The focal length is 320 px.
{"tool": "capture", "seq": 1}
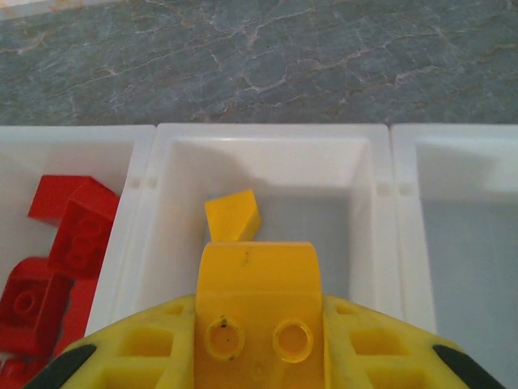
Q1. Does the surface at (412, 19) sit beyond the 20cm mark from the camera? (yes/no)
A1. yes

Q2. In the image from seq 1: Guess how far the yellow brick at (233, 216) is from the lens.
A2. 19.4cm

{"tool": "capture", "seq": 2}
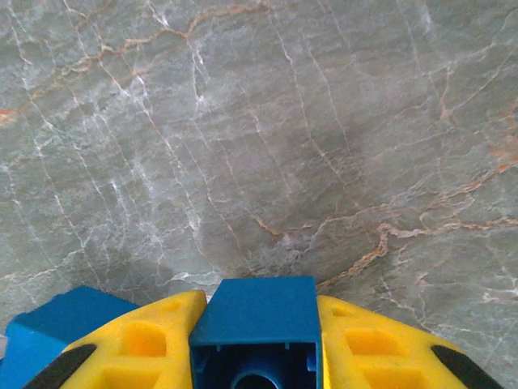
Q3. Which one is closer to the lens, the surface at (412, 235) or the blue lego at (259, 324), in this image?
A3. the blue lego at (259, 324)

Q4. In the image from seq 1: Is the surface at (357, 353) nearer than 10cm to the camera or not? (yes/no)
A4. yes

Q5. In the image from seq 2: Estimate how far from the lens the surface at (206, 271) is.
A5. 12.0cm

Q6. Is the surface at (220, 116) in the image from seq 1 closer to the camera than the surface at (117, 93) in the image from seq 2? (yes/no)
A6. no

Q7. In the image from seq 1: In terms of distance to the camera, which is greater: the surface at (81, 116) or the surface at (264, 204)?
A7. the surface at (81, 116)

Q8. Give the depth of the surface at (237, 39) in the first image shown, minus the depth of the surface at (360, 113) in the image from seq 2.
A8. 19.4cm

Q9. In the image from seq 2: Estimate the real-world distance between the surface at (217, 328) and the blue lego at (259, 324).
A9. 1.0cm

